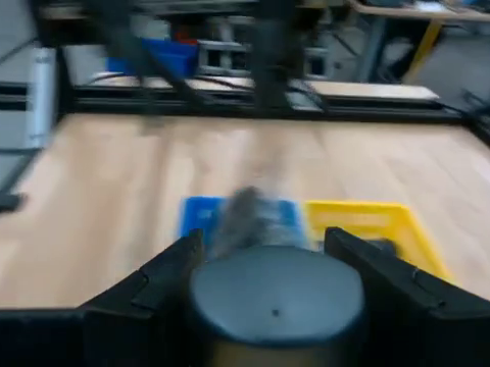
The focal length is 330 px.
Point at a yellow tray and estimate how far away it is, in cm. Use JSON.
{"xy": [374, 220], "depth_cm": 35.0}
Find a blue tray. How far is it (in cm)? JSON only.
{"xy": [201, 207], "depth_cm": 33.3}
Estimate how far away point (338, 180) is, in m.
0.463
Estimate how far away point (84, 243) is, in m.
0.350
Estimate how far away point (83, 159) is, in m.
0.464
